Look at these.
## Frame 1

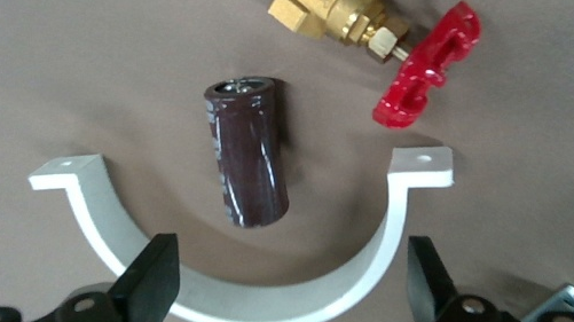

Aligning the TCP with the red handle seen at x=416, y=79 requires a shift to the right.
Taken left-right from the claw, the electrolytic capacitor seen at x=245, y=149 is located 2 cm to the left.
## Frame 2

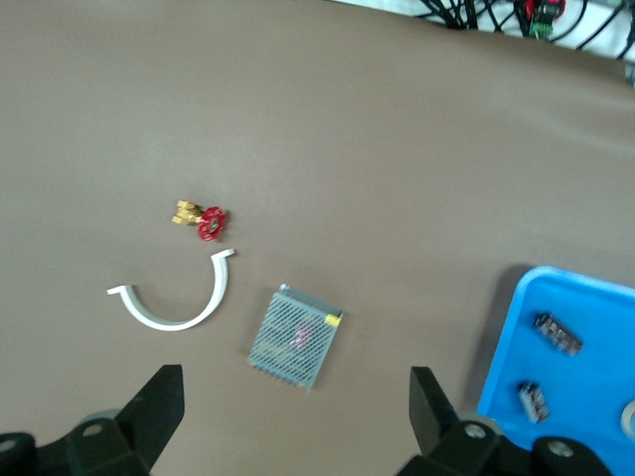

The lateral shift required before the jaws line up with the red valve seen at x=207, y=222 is 15 cm to the left.
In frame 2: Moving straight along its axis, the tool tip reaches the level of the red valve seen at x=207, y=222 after 38 cm.
